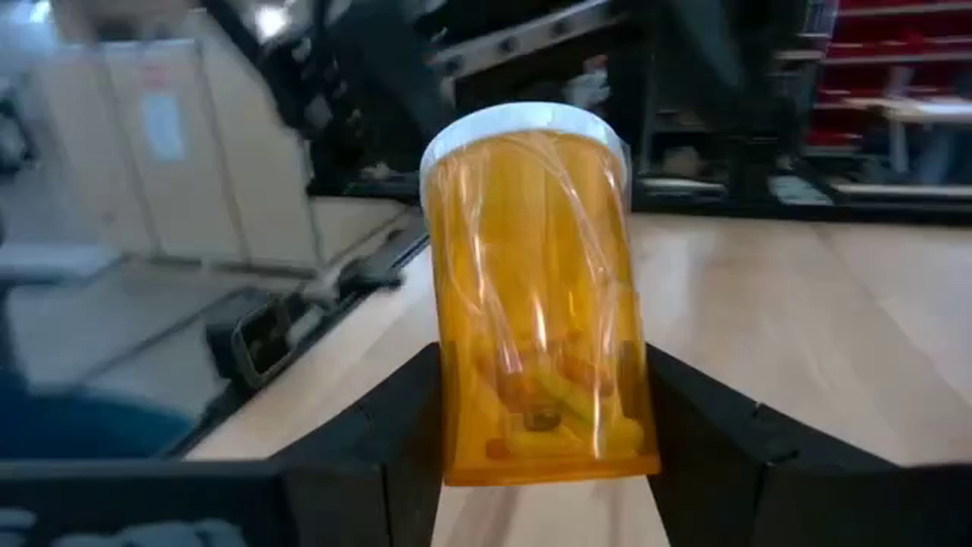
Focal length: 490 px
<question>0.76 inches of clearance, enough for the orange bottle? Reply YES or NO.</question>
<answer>NO</answer>
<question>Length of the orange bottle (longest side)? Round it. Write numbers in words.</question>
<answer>Three inches</answer>
